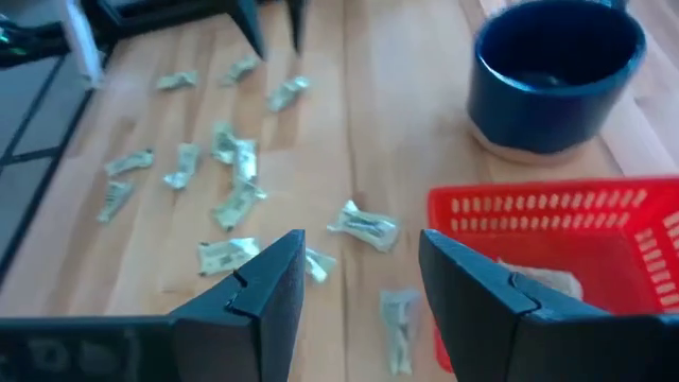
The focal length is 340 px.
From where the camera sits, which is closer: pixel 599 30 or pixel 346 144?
pixel 599 30

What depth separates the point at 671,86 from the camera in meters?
0.295

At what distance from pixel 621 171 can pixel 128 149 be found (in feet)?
1.642

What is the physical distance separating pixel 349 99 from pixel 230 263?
0.208 m

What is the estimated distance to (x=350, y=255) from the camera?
286 millimetres

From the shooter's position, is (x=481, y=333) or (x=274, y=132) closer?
(x=481, y=333)

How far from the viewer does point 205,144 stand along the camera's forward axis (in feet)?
1.282

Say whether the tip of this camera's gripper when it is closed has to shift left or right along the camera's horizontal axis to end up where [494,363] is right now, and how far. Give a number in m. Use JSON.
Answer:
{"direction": "right", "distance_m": 0.021}

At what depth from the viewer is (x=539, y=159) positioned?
0.275 m

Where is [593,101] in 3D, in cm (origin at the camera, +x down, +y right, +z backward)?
(-5.7, 16.6, -22.1)

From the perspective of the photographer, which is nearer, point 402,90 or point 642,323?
point 642,323

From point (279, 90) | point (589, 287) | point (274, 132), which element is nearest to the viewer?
point (589, 287)

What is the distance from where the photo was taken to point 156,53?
0.517 metres

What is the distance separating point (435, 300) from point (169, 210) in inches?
12.86

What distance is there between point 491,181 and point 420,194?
5.9cm

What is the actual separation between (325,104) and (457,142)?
0.148 meters

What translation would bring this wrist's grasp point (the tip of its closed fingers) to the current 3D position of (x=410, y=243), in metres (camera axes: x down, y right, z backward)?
(0.025, 0.048, -0.170)

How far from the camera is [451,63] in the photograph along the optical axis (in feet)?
1.207

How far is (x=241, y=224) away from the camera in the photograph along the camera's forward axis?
0.325 metres

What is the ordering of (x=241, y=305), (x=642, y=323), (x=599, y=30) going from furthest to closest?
(x=599, y=30) > (x=241, y=305) > (x=642, y=323)

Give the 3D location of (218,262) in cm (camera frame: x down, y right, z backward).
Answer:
(6.5, -10.6, -30.6)

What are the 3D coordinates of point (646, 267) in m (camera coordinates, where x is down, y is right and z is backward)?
(0.052, 0.204, -0.225)

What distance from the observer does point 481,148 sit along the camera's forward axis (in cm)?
30.7

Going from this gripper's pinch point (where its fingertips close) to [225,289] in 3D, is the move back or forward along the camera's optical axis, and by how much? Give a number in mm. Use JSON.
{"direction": "back", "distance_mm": 42}

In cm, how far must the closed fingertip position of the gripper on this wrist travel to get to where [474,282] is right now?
4.0

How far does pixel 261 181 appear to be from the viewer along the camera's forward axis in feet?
1.134

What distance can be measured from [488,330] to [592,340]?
2.6 centimetres
